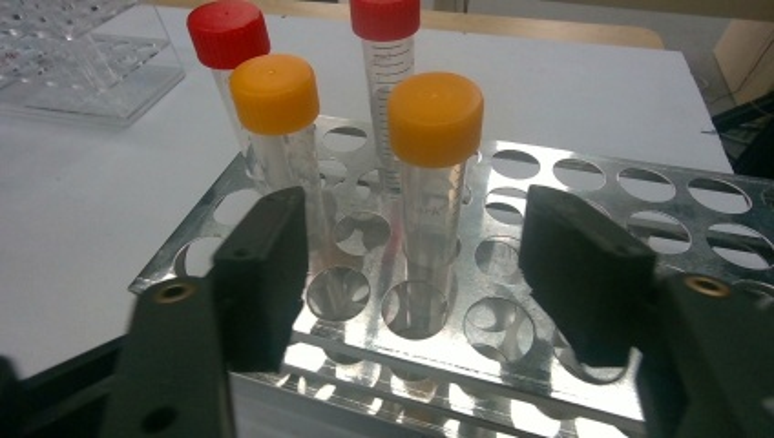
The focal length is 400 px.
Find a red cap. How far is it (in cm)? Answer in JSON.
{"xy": [227, 24], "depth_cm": 10.6}
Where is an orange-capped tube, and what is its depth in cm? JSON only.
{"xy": [437, 99], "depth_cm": 8.3}
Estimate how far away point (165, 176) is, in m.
0.268
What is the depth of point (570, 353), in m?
0.101
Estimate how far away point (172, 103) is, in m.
0.329
